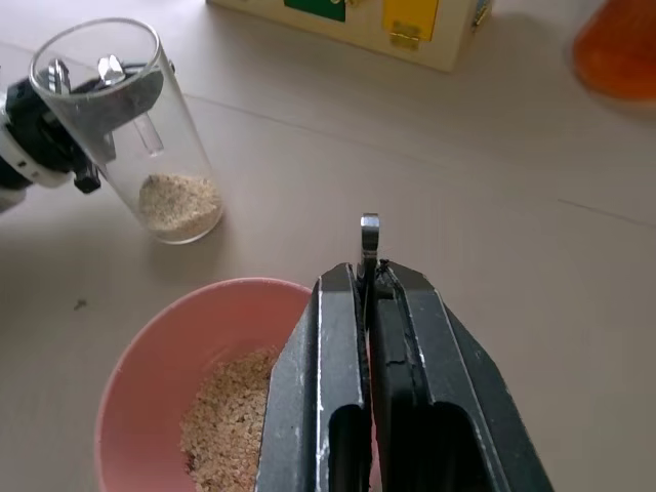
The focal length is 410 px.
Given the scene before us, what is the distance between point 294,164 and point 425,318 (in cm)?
28.5

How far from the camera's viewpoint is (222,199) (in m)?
0.328

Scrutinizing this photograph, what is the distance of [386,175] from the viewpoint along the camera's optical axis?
12.84 inches

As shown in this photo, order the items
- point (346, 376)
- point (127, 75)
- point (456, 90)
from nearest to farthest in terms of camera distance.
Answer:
point (346, 376) < point (127, 75) < point (456, 90)

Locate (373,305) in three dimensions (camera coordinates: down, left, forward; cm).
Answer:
(1.1, -1.1, 8.1)

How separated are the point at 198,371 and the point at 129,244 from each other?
12.7 centimetres

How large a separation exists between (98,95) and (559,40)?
1.363ft

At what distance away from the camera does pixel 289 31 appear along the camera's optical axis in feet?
1.402

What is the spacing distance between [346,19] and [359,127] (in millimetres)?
108

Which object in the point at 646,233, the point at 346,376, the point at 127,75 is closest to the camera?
the point at 346,376

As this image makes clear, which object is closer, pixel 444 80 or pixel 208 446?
pixel 208 446

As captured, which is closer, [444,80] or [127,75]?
[127,75]

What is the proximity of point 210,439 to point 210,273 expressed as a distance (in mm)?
112

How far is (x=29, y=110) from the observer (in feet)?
0.801

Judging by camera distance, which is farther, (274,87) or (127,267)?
(274,87)

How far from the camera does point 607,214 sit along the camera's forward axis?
0.292 meters

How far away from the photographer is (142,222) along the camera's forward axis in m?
0.298

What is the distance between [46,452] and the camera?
24.1 centimetres

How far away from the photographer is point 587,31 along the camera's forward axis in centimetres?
34.4

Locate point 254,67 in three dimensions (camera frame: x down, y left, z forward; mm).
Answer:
(-184, 62, 408)

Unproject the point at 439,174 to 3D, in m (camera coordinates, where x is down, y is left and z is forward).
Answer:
(-0.060, -0.096, 0.323)

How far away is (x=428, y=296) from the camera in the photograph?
0.251ft

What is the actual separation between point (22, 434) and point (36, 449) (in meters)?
0.015
